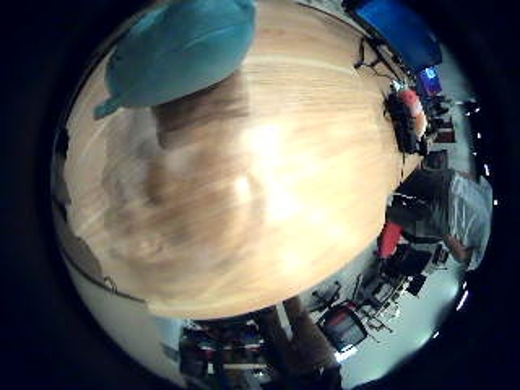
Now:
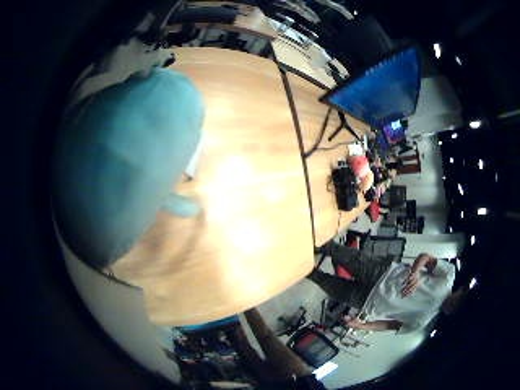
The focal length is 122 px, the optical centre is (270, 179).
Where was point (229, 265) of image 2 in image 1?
[252, 217]
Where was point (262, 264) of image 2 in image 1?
[319, 215]
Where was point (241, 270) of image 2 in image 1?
[277, 229]
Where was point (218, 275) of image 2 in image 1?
[228, 240]
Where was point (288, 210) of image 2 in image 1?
[352, 117]
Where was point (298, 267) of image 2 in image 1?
[368, 225]
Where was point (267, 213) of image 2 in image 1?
[320, 111]
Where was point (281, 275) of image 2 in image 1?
[347, 239]
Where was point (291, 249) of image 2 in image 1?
[363, 190]
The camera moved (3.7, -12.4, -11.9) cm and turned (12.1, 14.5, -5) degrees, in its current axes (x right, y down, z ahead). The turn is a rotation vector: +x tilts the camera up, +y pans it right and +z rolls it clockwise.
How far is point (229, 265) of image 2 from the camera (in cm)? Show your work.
Same point in image 1: (252, 217)
Lens distortion: too large to triangulate
Depth by eye ≈ 21.4 cm
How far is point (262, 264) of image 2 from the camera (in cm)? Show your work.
Same point in image 1: (319, 215)
Lens distortion: too large to triangulate
Depth by eye ≈ 25.0 cm
